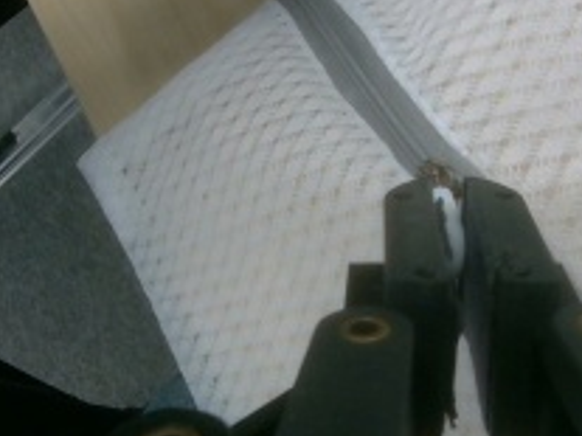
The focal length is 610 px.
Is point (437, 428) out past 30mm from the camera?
Yep
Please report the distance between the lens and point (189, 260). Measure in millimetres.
187mm
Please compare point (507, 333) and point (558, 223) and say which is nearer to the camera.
Point (507, 333)
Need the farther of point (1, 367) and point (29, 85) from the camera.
Point (29, 85)
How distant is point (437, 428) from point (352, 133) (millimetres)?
104mm
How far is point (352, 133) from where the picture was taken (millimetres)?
171mm
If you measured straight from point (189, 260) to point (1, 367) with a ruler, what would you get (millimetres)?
283mm
